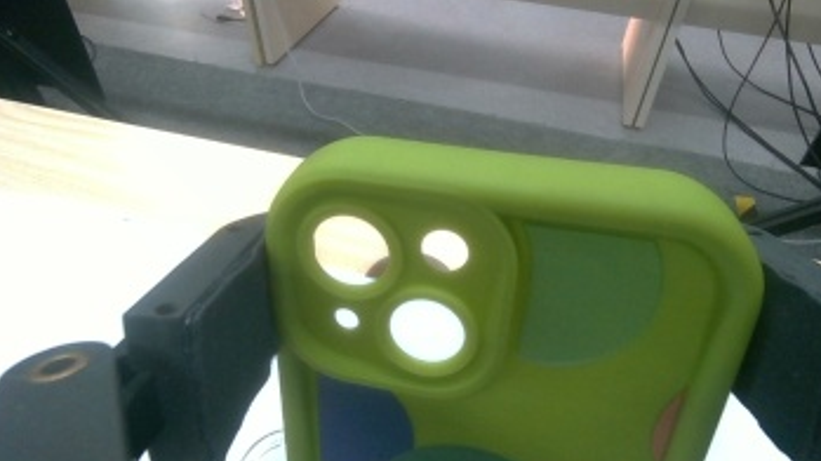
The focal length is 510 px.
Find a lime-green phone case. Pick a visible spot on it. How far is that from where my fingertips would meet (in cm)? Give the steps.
Where the fingertips would meet: at (478, 235), depth ≈ 11.2 cm
Lime-green phone case: at (511, 356), depth ≈ 8.4 cm
Ahead = object depth - fingertip depth = 8.4 - 11.2 = -2.8 cm
Right of the fingertips ≈ 0.3 cm
Down from the fingertips ≈ 1.8 cm
Straight-line distance = sqrt(ahead^2 + right^2 + down^2) = sqrt((-2.8)^2 + 0.3^2 + 1.8^2) = 3.3 cm
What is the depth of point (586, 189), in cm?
7.5
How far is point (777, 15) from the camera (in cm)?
116.9
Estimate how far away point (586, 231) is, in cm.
7.5
